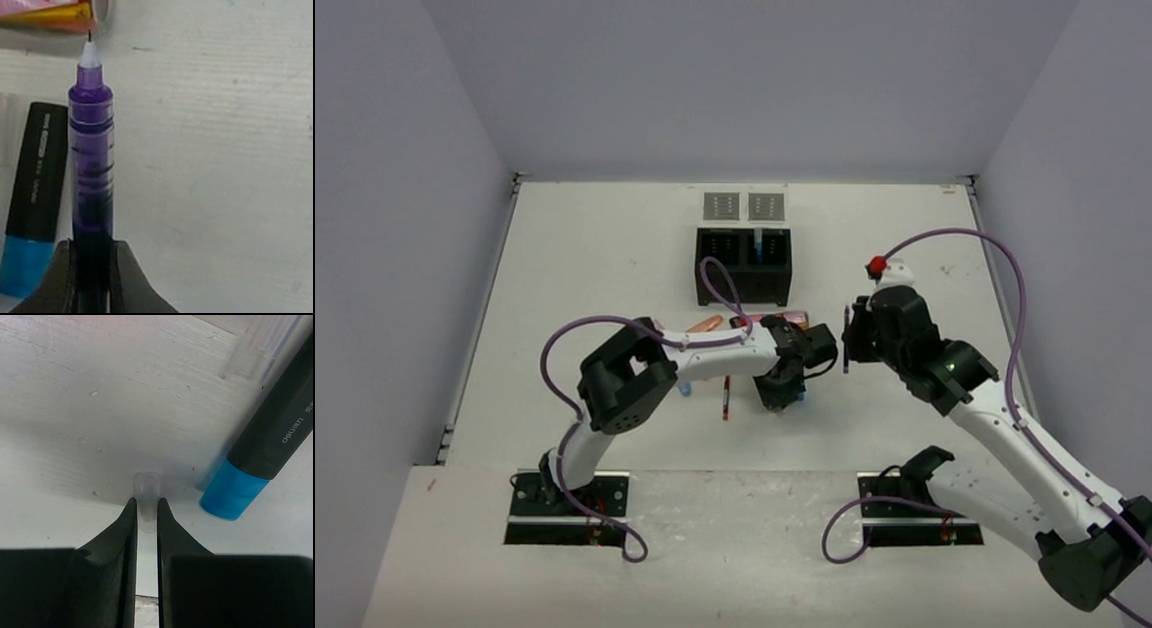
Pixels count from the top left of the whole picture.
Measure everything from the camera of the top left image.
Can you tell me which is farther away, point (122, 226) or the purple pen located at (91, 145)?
Point (122, 226), it's more distant.

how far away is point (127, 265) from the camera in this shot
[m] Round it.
Point (127, 265) sits about 0.12 m away.

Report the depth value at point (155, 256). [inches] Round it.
Roughly 12 in from the viewpoint.

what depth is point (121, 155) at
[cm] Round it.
32 cm from the camera.

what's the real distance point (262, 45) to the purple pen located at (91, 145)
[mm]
Roughly 210 mm in a straight line.

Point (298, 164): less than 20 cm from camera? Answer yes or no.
No.

